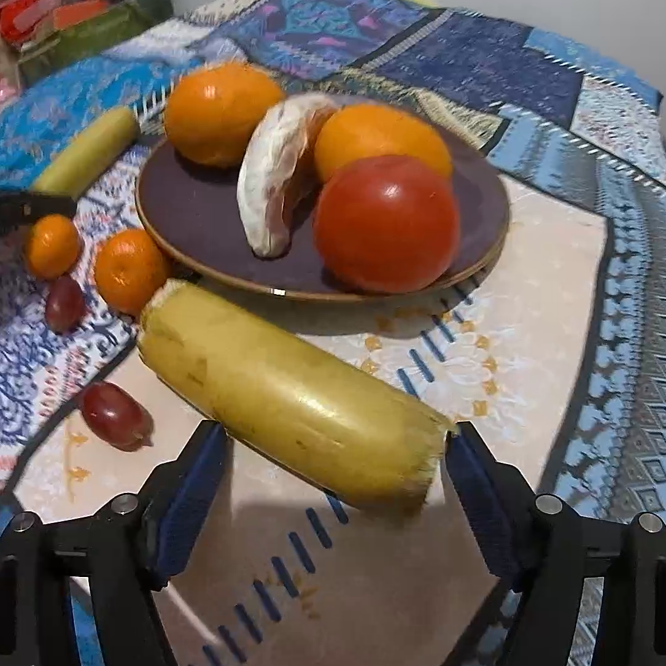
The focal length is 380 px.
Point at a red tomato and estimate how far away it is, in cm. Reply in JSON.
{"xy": [387, 226], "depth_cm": 10.7}
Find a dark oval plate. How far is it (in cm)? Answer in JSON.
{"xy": [186, 204], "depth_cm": 16.6}
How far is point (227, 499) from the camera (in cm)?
11.2
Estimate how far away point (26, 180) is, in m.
0.209
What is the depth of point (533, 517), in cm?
6.7
